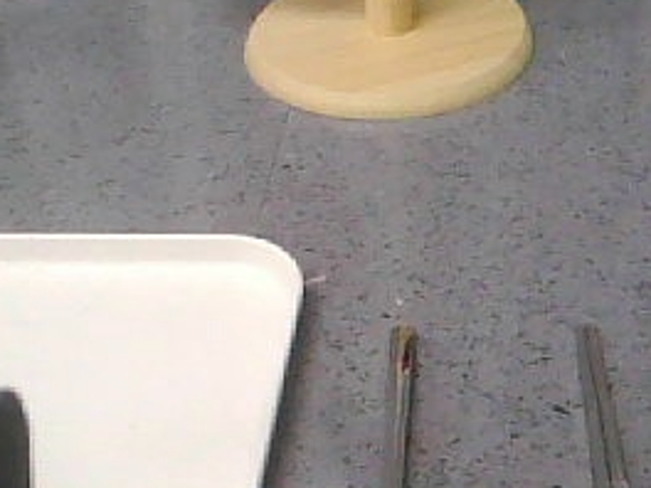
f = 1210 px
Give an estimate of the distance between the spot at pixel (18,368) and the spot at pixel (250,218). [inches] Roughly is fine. Around 5 inches, point to point.
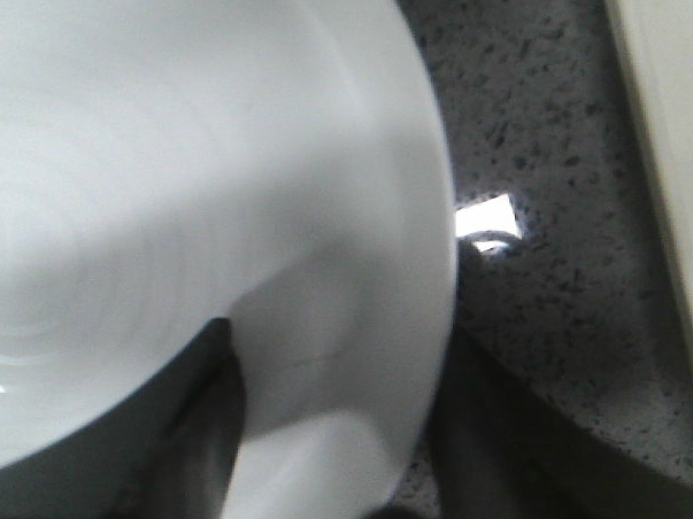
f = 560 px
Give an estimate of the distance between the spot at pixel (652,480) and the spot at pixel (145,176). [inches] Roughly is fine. Around 4 inches, point to point.
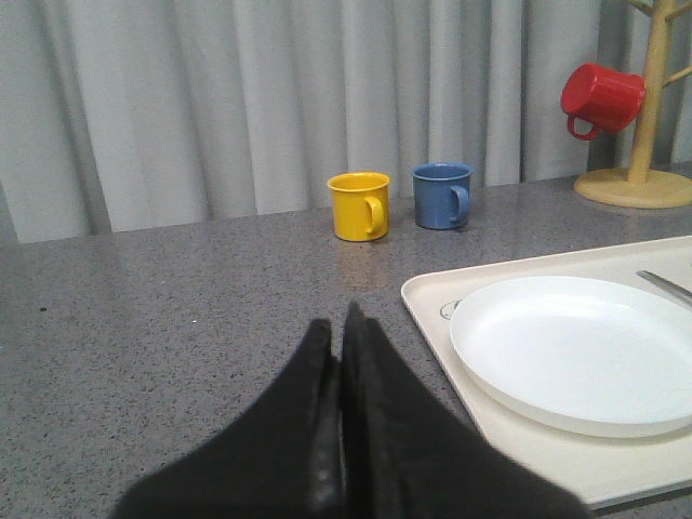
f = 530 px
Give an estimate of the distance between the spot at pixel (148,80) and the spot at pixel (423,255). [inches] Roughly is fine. Around 16 inches, point to point.
